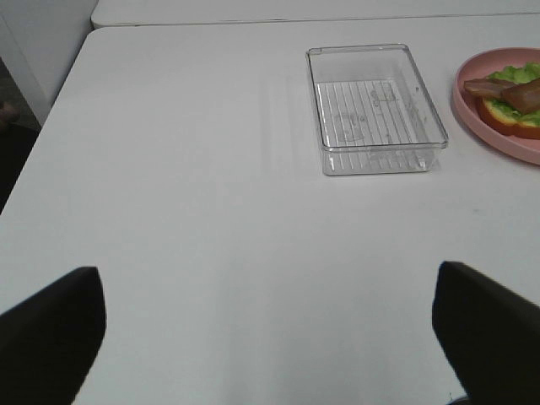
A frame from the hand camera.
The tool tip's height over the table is twenty-four centimetres.
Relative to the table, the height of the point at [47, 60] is four centimetres.
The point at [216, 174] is zero centimetres above the table.
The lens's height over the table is thirty-six centimetres.
